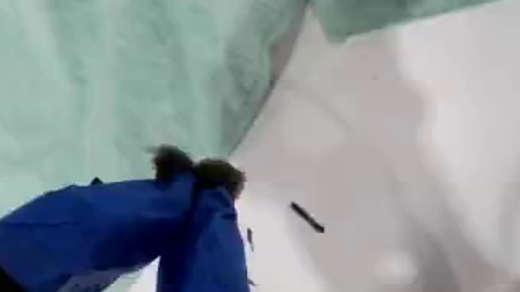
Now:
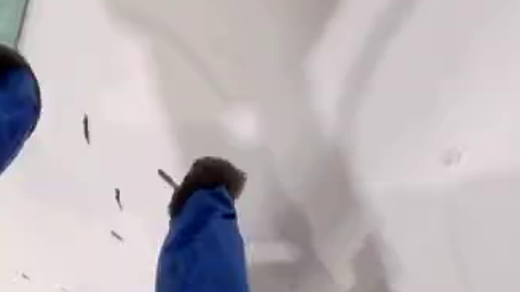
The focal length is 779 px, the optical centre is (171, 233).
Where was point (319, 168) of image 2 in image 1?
[467, 196]
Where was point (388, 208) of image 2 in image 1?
out of view
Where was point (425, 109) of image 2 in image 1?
out of view
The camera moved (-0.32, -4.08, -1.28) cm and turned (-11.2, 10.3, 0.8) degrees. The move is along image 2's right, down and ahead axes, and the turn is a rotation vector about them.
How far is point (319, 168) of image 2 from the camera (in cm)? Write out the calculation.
In image 1: (467, 196)
Lens distortion: small
Corrected for the turn = (467, 196) rotated by (11.2, -10.3, -0.8) degrees = (320, 42)
Shift in y = 42 - 168 = -126 px
Pixels from centre = 42 - 233 = -191 px
Depth = (focal length * move down - pixels from centre * move ahead) / shift = (779 * (-4.08) - (-191) * (-1.28)) / (-126) = (-3178.32 - 244.48) / (-126) = -3422.8 / (-126) = 27.2 cm
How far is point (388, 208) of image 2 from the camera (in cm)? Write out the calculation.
In image 1: out of view, so can't triangulate
Estimated depth: about 25.4 cm
